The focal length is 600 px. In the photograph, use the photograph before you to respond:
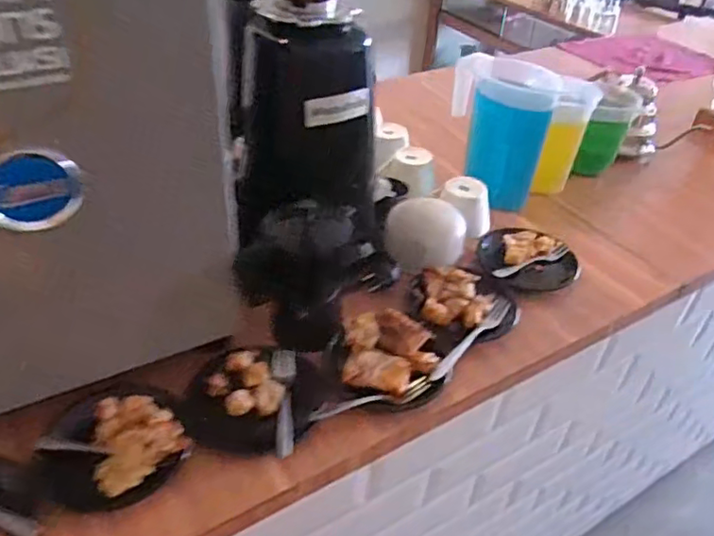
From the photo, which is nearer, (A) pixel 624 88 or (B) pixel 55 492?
(B) pixel 55 492

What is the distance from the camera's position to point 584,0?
1857 millimetres

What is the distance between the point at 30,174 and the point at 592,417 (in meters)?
0.893

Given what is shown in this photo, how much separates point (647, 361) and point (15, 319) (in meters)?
0.913

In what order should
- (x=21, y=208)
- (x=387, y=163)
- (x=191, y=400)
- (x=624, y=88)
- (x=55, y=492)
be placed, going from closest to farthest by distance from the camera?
(x=21, y=208), (x=55, y=492), (x=191, y=400), (x=387, y=163), (x=624, y=88)

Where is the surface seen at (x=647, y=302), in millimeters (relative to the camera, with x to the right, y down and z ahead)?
(405, 48, 834)

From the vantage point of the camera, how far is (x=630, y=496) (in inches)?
58.38

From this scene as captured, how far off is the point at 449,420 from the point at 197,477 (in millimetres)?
277

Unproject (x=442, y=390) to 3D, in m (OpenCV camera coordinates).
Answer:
(0.096, 0.137, 0.669)

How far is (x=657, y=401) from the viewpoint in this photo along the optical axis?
1156 millimetres

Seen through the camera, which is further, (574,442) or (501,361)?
(574,442)

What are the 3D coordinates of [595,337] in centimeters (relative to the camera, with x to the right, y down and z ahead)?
(31.2, 9.1, 78.2)

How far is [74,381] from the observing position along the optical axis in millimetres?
645

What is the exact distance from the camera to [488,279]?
824mm

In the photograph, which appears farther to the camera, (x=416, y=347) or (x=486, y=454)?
(x=486, y=454)

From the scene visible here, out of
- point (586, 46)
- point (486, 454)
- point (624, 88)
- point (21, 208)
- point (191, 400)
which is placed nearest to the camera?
point (21, 208)

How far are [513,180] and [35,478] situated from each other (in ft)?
2.466

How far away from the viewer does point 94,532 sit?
532mm

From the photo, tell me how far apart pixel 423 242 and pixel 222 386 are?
13.22 inches

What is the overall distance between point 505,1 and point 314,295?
6.097 feet

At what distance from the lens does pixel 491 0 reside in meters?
2.191

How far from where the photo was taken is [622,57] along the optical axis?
1.656 meters

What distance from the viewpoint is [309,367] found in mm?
688
